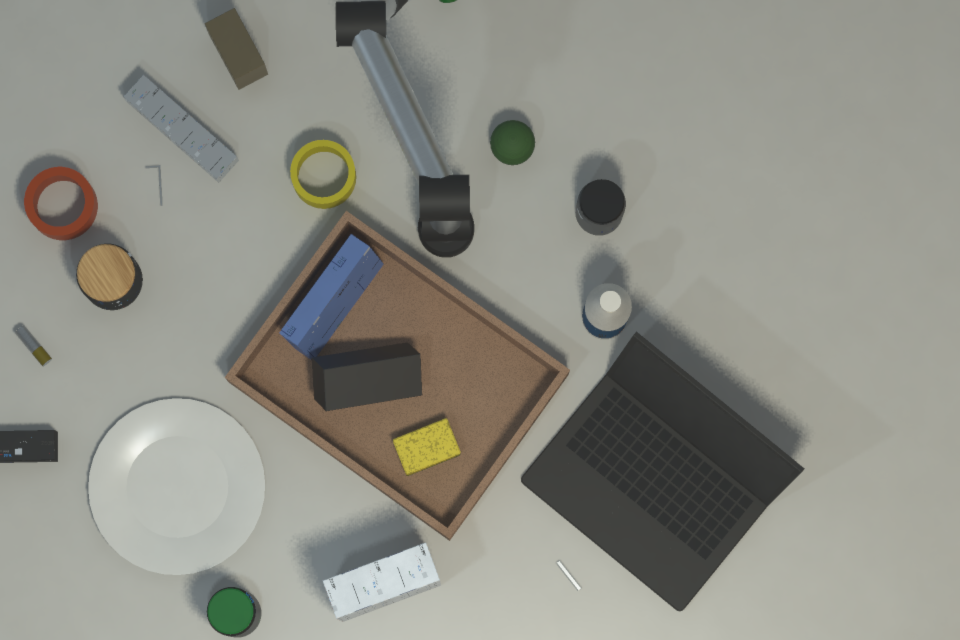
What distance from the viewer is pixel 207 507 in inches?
175.96

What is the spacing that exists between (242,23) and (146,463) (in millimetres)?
659

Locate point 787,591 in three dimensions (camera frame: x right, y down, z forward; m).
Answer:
(0.449, 0.396, 4.463)

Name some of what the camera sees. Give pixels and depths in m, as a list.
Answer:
- sponge (426, 447): 4.445 m
- battery (33, 345): 4.482 m

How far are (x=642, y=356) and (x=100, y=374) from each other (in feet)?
2.636

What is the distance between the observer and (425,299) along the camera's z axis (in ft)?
14.790

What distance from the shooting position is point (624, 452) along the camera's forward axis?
447.3cm

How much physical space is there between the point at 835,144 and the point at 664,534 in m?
0.635

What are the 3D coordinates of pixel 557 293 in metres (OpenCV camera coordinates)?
(0.114, -0.039, 4.513)

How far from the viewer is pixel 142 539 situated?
4458 millimetres

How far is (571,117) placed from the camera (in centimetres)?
454.4

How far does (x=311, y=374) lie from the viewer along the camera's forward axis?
4.494 meters

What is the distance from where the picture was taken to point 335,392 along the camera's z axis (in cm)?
439.2

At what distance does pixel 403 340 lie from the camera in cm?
450.1

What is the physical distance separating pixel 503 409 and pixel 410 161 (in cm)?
48.5
